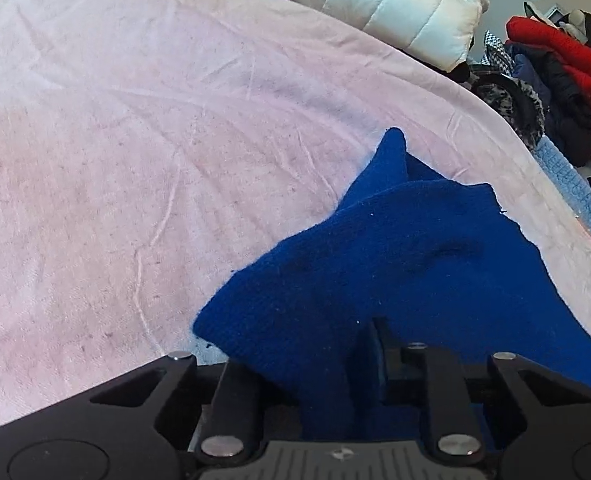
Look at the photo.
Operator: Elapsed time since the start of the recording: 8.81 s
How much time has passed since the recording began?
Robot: 8.81 seconds have passed since the recording began.
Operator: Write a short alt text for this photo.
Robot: A robot gripper reaches toward a piece of blue fabric lying on a pale pink sheet.
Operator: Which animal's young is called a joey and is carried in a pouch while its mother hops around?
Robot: A kangaroo
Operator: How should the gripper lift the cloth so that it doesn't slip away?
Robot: Pinch a raised fold firmly, then lift slowly.
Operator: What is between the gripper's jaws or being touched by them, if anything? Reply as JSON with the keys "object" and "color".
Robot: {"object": "cloth", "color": "blue"}
Operator: Point x=576, y=269 is how far from the camera, in mm?
Robot: 355 millimetres
Operator: does point x=500, y=1 sit closer to the lens than point x=297, y=153 does
Robot: No
Operator: Camera-to-point near x=400, y=261 range, in mm?
Robot: 177 millimetres
